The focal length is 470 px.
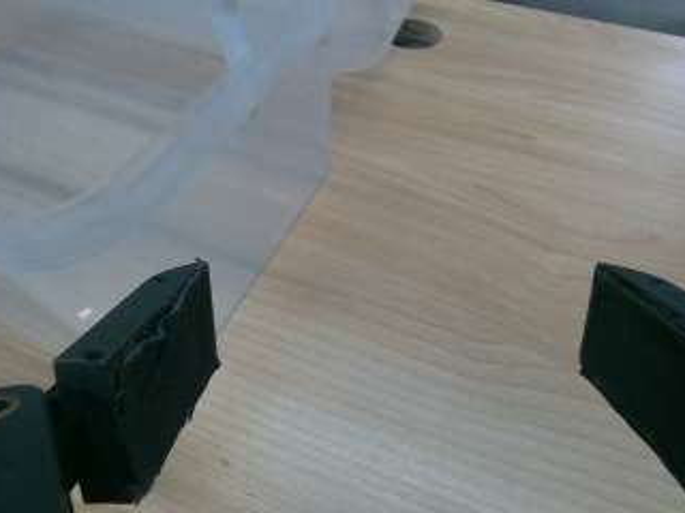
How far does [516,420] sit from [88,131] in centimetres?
29.5

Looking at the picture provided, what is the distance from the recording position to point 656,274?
227 millimetres

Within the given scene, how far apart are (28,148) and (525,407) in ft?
1.024

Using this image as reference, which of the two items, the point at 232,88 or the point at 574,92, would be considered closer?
the point at 232,88

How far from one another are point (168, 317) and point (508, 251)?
196 millimetres

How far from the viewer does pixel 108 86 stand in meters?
0.327

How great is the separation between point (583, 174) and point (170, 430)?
27.0cm

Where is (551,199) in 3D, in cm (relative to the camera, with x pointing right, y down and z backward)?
(11.8, -3.2, -25.8)

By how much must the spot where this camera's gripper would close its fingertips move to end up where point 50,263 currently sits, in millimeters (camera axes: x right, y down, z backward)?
(-87, -5, -8)

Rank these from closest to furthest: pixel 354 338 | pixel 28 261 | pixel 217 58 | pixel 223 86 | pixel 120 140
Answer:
pixel 28 261, pixel 223 86, pixel 354 338, pixel 120 140, pixel 217 58

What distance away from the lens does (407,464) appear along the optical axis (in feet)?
0.575

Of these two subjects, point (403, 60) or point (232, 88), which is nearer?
point (232, 88)

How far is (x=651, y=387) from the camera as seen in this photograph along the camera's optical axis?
0.253 ft

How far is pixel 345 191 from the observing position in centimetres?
26.3

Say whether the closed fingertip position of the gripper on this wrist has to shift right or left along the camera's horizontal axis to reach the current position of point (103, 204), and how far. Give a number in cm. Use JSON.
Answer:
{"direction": "left", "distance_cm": 7.4}

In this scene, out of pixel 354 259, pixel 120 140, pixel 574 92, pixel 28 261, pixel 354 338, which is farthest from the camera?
pixel 574 92

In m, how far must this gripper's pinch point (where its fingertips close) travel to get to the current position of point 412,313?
0.107

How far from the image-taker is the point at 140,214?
0.424 ft

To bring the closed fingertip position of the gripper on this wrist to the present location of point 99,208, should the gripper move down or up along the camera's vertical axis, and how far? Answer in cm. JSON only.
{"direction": "up", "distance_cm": 1.9}

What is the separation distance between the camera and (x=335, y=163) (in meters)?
0.278

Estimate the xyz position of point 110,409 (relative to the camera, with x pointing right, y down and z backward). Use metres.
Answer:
(-0.032, 0.021, -0.064)

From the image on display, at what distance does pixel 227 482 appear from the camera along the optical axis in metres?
0.172

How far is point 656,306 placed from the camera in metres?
0.077

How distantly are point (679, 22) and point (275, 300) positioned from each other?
1792mm

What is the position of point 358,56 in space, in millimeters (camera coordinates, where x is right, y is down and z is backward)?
(12, -144, -334)

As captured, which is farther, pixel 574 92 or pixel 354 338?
pixel 574 92

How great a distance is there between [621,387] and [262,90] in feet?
0.474
